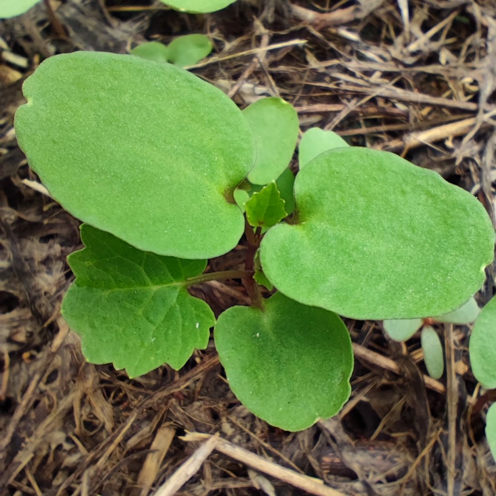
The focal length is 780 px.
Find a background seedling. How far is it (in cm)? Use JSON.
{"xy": [176, 50], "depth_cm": 16.3}
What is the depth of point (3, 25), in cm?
16.3
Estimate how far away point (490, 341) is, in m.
0.135
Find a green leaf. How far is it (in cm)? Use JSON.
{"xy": [138, 150], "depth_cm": 12.2}
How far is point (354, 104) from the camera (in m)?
0.164
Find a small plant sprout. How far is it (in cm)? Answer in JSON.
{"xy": [430, 334], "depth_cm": 14.8}
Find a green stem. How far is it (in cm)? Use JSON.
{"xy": [251, 266], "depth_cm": 13.9}
